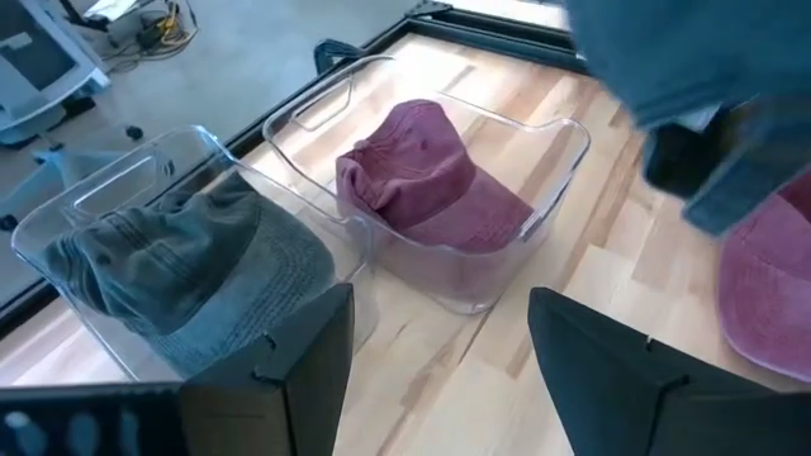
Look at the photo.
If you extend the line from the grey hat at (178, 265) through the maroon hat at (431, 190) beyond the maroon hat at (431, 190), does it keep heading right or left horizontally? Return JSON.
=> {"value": "right"}
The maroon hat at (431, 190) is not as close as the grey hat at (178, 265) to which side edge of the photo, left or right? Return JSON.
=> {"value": "left"}
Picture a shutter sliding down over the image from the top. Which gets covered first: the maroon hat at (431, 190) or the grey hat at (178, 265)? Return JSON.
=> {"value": "the maroon hat"}
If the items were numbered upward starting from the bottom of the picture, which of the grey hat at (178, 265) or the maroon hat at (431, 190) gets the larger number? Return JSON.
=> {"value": "the maroon hat"}
